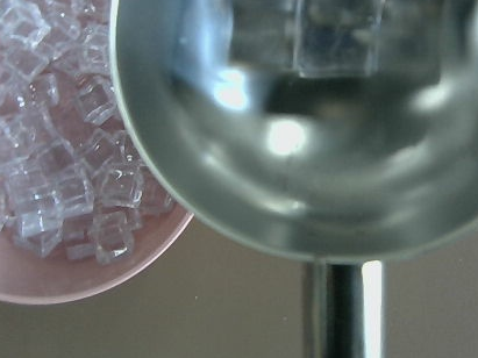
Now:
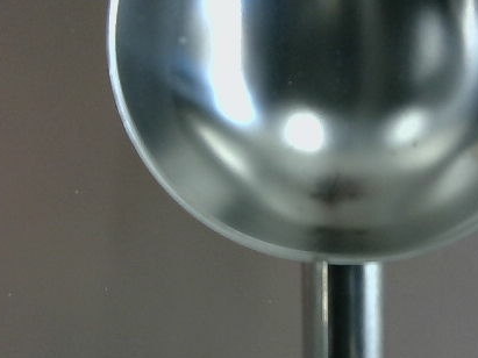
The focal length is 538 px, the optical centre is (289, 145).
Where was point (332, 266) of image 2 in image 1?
on the gripper
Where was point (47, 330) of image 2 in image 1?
[219, 347]
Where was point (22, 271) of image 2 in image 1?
[217, 285]
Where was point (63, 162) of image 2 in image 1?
hidden
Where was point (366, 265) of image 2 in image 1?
on the gripper
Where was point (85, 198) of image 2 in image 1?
hidden
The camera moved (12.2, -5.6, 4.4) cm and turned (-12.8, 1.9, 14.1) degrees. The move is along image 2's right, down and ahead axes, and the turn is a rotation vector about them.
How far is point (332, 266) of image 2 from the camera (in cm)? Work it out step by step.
In image 1: it moves with the camera, so can't triangulate
Estimated depth ≈ 9.7 cm
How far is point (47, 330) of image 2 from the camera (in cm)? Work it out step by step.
In image 1: (219, 347)
Lens distortion: small
Without the rotation = (219, 347) rotated by (12.8, -1.9, -14.1) degrees = (240, 232)
Parallax in x = 240 - 47 = 193 px
Pixels from centre = 240 - 289 = -49 px
Depth = (focal length × move right - pixels from centre × move ahead) / parallax = (538 × 12.2 - (-49) × 4.4) / 193 = (6563.6 - (-215.6)) / 193 = 6779.2 / 193 = 35.1 cm
